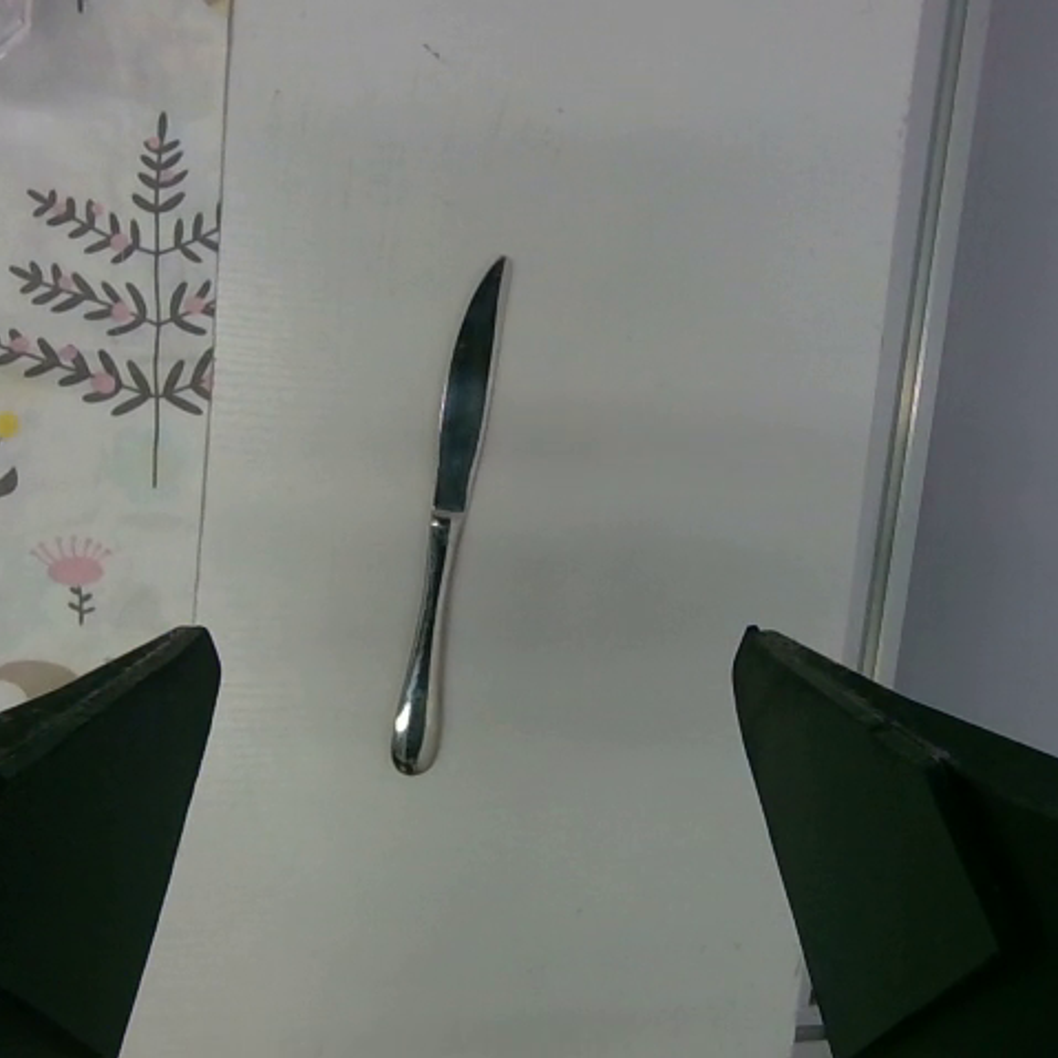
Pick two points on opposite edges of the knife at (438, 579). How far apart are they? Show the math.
Real size ≈ 18.1 cm
Edges: (409, 774), (485, 274)
Size in the image = √((485 - 409)² + (774 - 274)²) = 506 px
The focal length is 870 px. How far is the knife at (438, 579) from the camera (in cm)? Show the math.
Distance from the camera = focal length · real size / size in the image = 870 · 18.1 / 506 = 31.1 cm
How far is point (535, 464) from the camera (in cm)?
31.2
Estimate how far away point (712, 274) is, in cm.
31.4
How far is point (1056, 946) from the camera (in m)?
0.065
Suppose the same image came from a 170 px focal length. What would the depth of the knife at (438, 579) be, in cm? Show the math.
Distance from the camera = focal length · real size / size in the image = 170 · 18.1 / 506 = 6.1 cm
